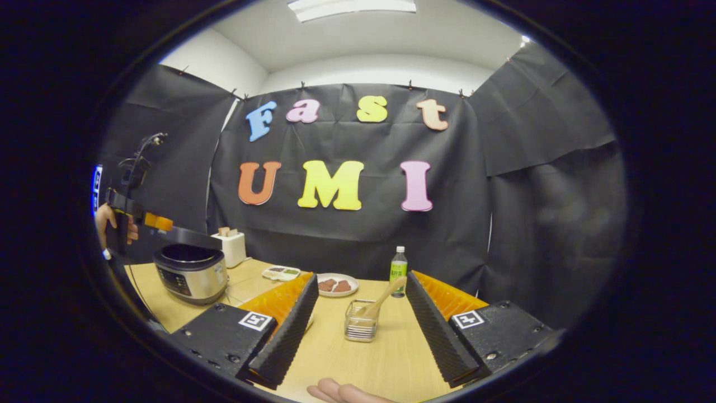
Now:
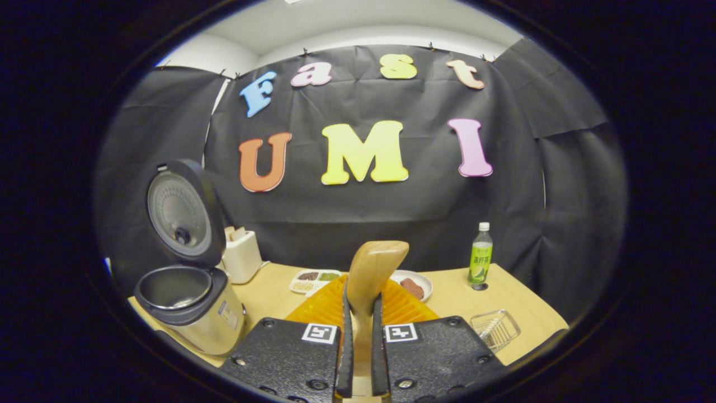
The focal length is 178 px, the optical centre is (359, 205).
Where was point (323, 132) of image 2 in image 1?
[304, 165]
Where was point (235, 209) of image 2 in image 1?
[231, 215]
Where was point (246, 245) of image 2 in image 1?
[236, 241]
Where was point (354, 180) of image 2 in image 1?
[321, 206]
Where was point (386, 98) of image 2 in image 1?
[356, 140]
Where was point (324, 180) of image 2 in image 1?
[300, 203]
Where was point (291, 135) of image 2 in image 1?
[280, 164]
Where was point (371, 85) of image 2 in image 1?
[347, 127]
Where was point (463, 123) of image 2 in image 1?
[413, 166]
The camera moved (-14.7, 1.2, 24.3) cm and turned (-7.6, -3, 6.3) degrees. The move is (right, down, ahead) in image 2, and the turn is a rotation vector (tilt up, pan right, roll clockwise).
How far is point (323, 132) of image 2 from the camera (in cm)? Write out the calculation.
In image 1: (304, 165)
Lens distortion: too large to triangulate
Depth by eye ≈ 73.2 cm
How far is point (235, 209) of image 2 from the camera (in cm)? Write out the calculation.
In image 1: (231, 215)
Lens distortion: too large to triangulate
Depth by eye ≈ 75.8 cm
